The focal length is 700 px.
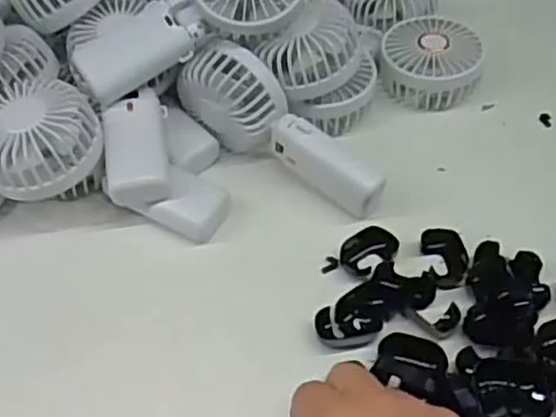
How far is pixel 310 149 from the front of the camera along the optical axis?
51.5 cm

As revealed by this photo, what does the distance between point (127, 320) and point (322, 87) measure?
0.23 metres

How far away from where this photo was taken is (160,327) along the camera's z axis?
485mm

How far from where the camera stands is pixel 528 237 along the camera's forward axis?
513 millimetres

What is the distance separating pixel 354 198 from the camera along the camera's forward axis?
51.0 cm

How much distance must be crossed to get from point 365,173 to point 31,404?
0.27 metres

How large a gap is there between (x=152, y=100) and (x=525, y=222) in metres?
0.29

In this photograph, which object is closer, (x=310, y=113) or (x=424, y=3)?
(x=310, y=113)

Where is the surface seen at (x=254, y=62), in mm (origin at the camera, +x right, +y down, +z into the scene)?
(-18, -111, 530)

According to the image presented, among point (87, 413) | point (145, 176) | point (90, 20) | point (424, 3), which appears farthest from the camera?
point (424, 3)

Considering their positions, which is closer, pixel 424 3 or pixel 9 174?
pixel 9 174

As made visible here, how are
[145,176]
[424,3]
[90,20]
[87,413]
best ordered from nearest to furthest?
[87,413], [145,176], [90,20], [424,3]

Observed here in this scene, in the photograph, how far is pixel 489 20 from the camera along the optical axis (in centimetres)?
68.7

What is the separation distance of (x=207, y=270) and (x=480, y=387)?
0.20 metres

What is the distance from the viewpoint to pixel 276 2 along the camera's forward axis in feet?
1.66

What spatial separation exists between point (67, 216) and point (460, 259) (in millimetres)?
296

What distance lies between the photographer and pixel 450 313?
46.8 cm

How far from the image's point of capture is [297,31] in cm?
53.6

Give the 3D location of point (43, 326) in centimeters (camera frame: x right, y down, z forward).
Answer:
(-16.2, 8.1, 47.9)

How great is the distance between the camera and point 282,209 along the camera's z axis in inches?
21.23

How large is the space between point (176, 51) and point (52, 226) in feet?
0.53

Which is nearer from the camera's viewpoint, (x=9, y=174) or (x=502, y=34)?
(x=9, y=174)

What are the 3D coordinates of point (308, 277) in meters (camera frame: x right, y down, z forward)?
(0.022, 0.050, 0.501)
